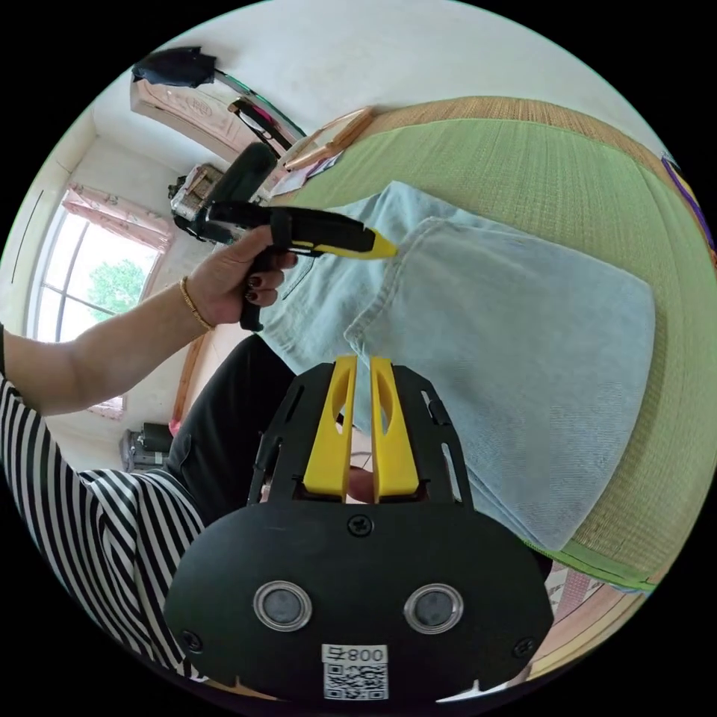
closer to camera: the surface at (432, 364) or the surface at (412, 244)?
surface at (432, 364)

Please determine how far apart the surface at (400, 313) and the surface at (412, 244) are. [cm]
12.2

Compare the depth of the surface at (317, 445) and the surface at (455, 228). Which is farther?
surface at (455, 228)

